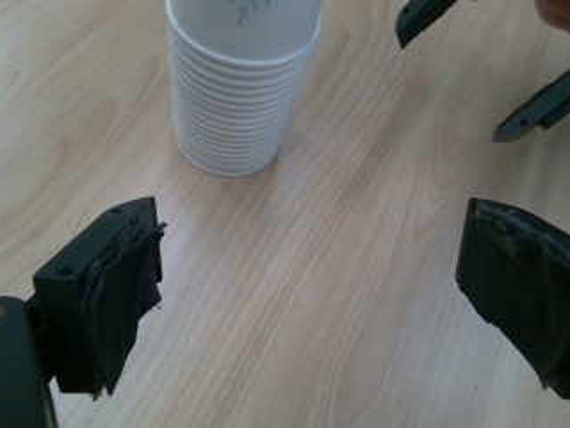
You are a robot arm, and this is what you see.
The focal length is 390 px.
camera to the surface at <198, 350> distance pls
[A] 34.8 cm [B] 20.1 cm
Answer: B
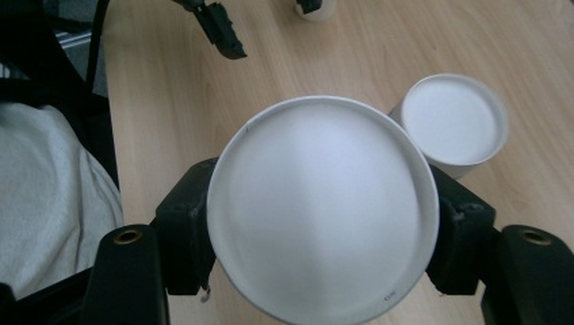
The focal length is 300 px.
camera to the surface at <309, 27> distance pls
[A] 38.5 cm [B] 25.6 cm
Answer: A
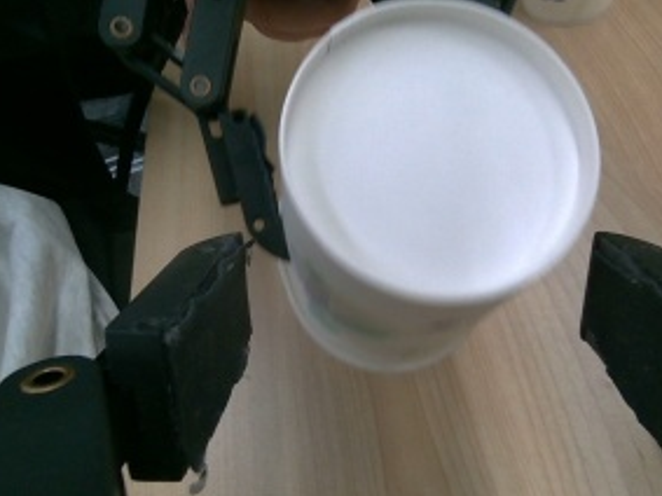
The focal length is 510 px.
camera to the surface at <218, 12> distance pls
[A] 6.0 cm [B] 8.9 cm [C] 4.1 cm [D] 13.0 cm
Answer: D
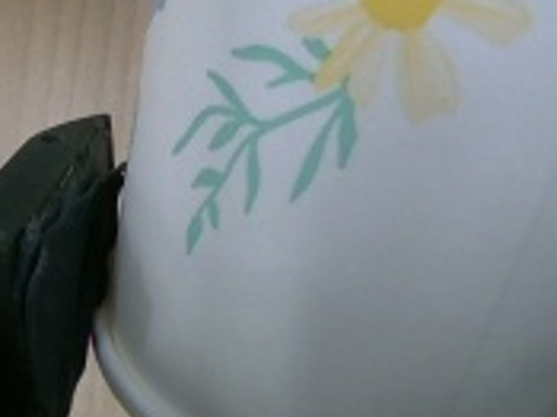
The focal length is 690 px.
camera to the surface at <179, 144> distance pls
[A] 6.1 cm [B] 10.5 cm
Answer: A
